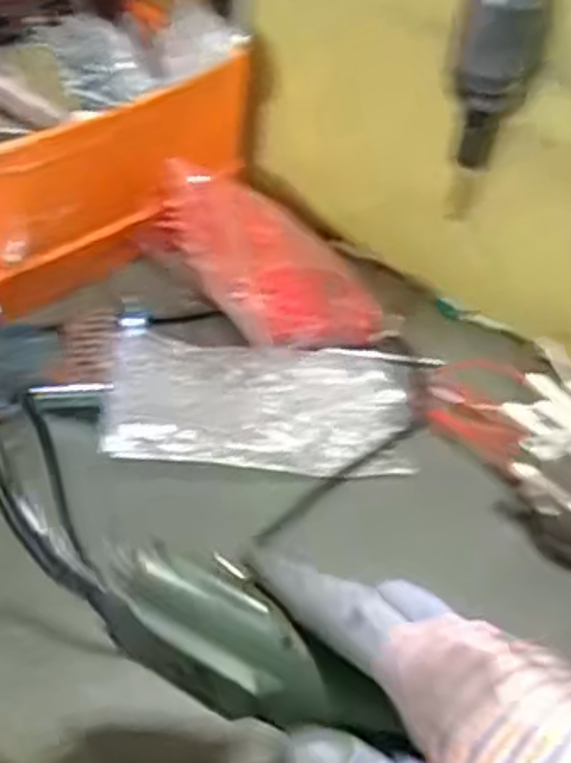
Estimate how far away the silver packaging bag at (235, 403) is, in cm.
54.6
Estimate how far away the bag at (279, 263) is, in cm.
60.6
